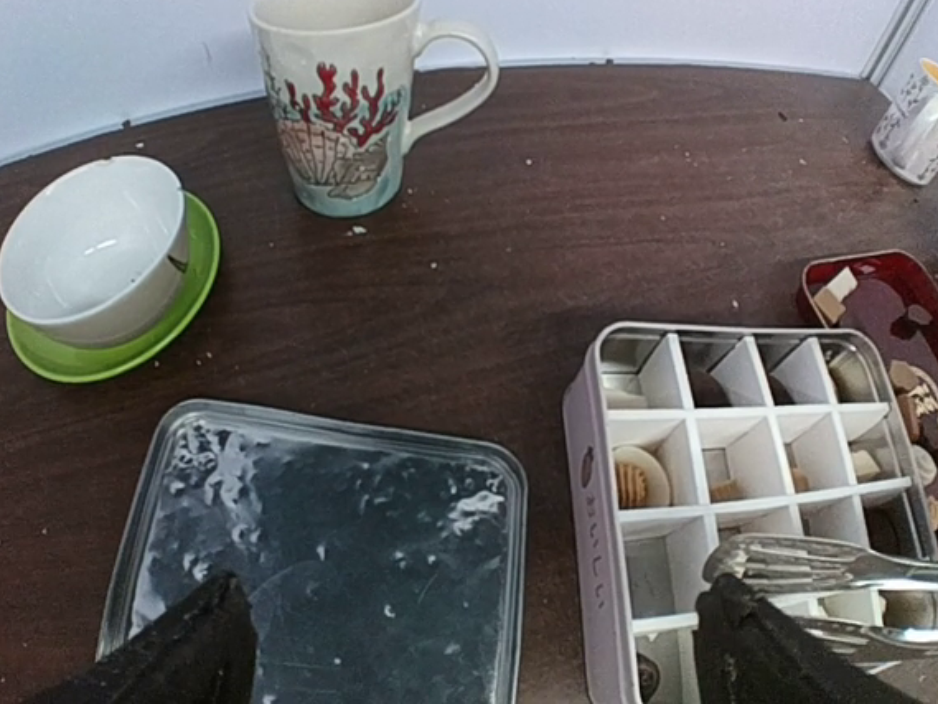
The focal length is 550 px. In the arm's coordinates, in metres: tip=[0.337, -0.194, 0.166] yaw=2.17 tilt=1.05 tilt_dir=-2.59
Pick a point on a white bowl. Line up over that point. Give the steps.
White bowl: at (89, 251)
Going straight down, the gripper lands at: (442, 644)
Offset right in the picture ≈ -0.224 m
Offset up in the picture ≈ 0.187 m
Picture right, in the arm's axes = (cos(yaw), sin(yaw)) = (cos(2.17), sin(2.17)) = (-0.564, 0.826)
Picture up, in the arm's axes = (-sin(yaw), cos(yaw)) = (-0.826, -0.564)
Move = offset right × picture right + offset up × picture up = -0.224 × (-0.564, 0.826) + 0.187 × (-0.826, -0.564) = (-0.028, -0.290) m
New position = tip + move = (0.337, -0.194) + (-0.028, -0.290) = (0.309, -0.484) m
Length of the move = √((-0.028)² + (-0.290)²) = 0.291 m
Lined up before the move (within 0.02 m)? 0.291 ≥ 0.02, so no
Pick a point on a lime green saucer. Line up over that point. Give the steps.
Lime green saucer: at (193, 287)
Going straight down, the gripper lands at: (442, 644)
Offset right in the picture ≈ -0.147 m
Offset up in the picture ≈ 0.171 m
Picture right, in the arm's axes = (cos(yaw), sin(yaw)) = (cos(2.17), sin(2.17)) = (-0.564, 0.826)
Picture up, in the arm's axes = (-sin(yaw), cos(yaw)) = (-0.826, -0.564)
Move = offset right × picture right + offset up × picture up = -0.147 × (-0.564, 0.826) + 0.171 × (-0.826, -0.564) = (-0.058, -0.218) m
New position = tip + move = (0.337, -0.194) + (-0.058, -0.218) = (0.279, -0.412) m
Length of the move = √((-0.058)² + (-0.218)²) = 0.226 m
Lined up before the move (within 0.02 m)? 0.226 ≥ 0.02, so no
